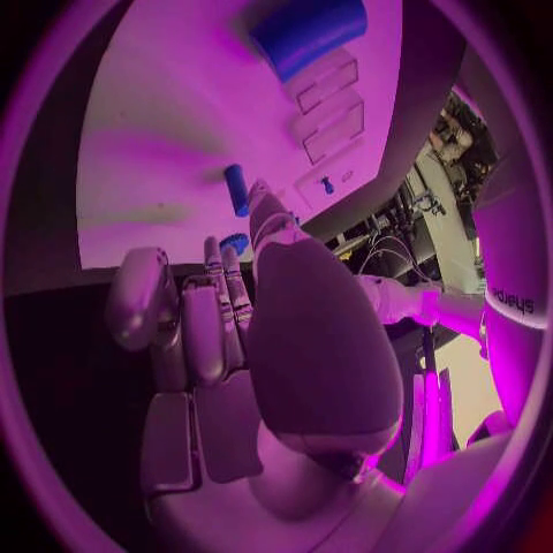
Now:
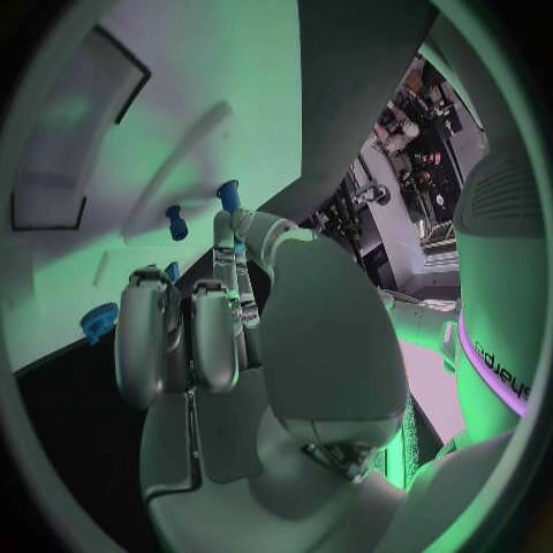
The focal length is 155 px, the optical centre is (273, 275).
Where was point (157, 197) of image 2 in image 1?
[322, 169]
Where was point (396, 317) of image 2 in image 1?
[442, 306]
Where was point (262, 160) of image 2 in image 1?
[361, 164]
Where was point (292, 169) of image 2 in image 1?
[372, 172]
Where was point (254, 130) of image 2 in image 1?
[364, 149]
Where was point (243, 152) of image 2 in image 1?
[357, 159]
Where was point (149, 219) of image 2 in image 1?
[311, 179]
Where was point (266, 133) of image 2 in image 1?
[368, 151]
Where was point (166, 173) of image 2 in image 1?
[331, 159]
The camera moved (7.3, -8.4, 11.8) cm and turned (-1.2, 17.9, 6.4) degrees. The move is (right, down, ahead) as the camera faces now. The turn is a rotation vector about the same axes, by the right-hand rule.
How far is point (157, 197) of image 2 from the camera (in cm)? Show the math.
Match in image 1: (322, 169)
Lens distortion: too large to triangulate
Depth by eye ≈ 8.4 cm
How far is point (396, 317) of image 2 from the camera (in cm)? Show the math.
Match in image 1: (442, 306)
Lens distortion: too large to triangulate
Depth by eye ≈ 37.0 cm
